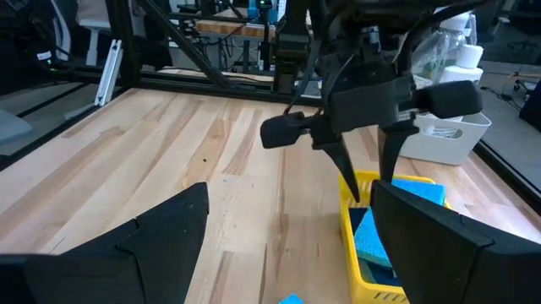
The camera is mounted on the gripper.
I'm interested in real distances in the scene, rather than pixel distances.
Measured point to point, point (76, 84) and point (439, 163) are 0.80m apart.
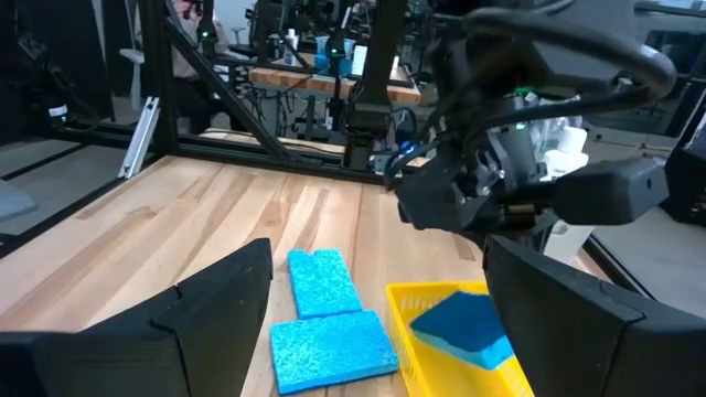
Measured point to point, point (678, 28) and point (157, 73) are 5.16m apart.
